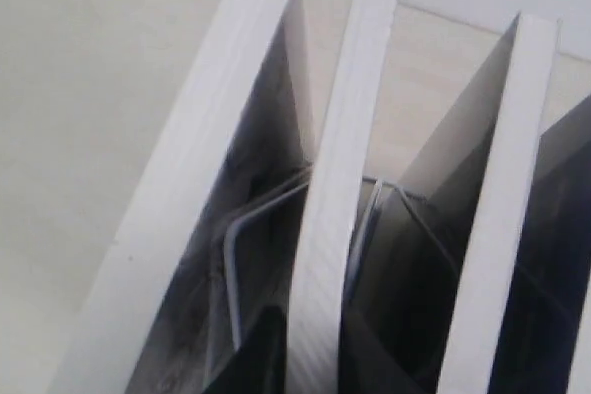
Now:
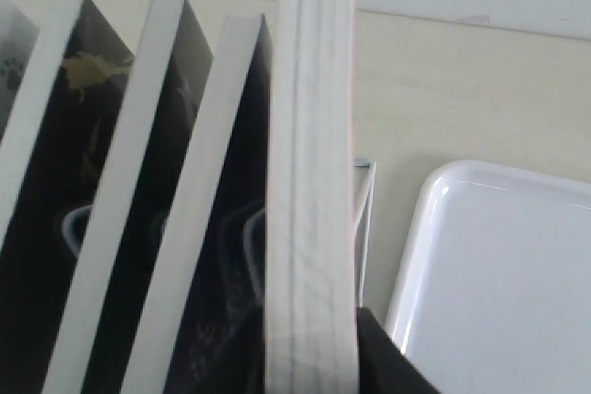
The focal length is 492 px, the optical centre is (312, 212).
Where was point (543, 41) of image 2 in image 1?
out of view
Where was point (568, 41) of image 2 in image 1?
out of view
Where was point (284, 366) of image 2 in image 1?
moved
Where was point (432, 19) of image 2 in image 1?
[576, 59]
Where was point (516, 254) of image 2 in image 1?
out of view
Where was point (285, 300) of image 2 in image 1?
moved
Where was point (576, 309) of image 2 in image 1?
out of view
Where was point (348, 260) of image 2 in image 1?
moved
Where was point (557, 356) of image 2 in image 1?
out of view
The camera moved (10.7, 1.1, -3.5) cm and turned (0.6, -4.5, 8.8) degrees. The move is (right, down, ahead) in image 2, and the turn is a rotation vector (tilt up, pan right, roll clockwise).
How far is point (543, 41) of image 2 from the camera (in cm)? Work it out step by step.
Match in image 1: out of view, so can't triangulate
Estimated depth ≈ 36.1 cm
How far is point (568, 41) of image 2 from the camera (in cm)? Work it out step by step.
Match in image 1: out of view, so can't triangulate
Estimated depth ≈ 35.8 cm
